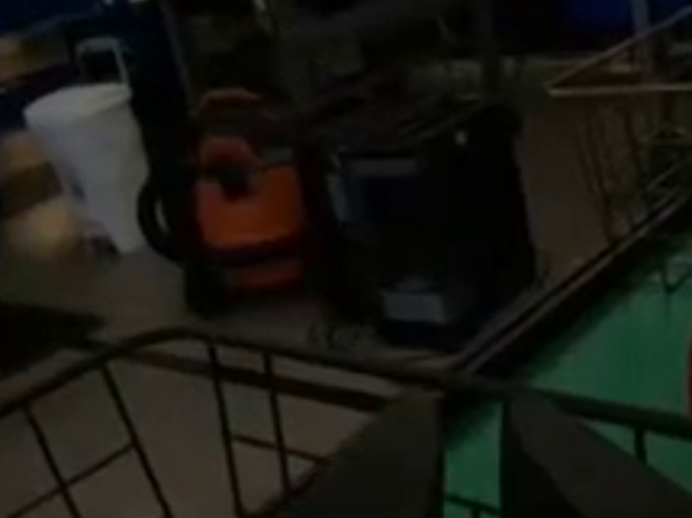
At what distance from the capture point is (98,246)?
14.648ft

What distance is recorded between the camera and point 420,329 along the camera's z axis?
291.3cm

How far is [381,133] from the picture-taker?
116.47 inches

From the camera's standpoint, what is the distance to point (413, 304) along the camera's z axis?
2895mm

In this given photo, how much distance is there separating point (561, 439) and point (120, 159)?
13.720 feet

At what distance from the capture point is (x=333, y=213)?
308.0 cm

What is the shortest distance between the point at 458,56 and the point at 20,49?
2.053 metres

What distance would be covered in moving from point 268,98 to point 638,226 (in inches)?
126.00

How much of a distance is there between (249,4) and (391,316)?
1.689 meters

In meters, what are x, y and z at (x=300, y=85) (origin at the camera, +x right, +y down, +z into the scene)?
(-0.163, -0.638, 3.855)

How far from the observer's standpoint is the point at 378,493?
8.0 cm

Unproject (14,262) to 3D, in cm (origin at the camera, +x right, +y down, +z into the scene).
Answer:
(-140.8, 1.5, 450.7)

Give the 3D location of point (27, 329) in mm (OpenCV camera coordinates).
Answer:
(-1095, 245, 3642)

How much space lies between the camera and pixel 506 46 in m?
4.048

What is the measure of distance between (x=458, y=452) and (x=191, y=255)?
3.233 metres

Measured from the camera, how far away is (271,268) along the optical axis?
3.427 meters

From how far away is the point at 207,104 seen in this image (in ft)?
12.215
